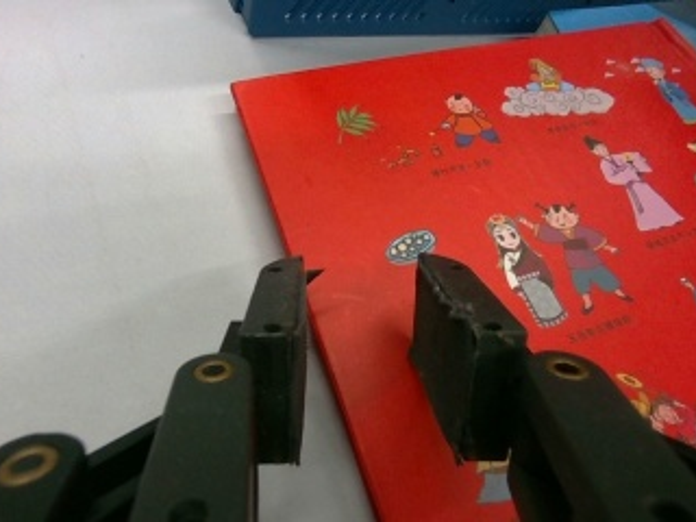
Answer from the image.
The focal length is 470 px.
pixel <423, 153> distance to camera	134 millimetres
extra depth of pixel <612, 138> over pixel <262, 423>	83 millimetres
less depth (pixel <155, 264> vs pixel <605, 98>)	Pixel <155, 264>
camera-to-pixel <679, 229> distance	134 millimetres
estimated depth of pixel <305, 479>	105 millimetres
